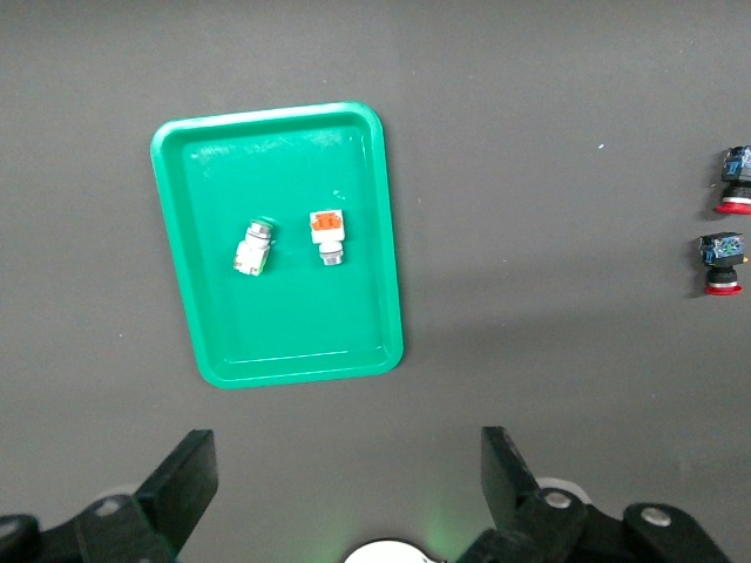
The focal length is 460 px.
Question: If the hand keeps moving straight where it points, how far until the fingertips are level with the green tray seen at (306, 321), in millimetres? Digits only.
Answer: 429

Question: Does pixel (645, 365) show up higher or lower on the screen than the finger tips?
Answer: higher

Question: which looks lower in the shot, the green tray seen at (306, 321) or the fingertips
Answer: the fingertips

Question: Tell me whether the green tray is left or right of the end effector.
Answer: left

